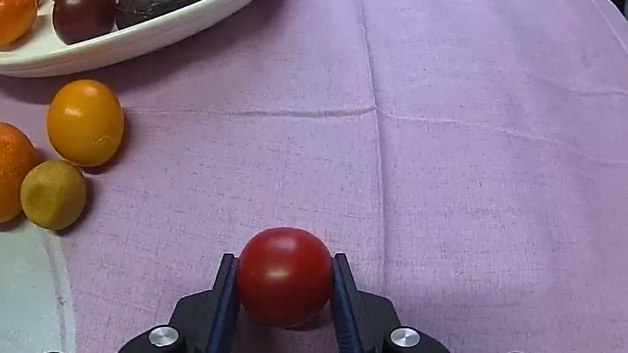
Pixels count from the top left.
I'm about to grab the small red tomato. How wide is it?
1.1 inches.
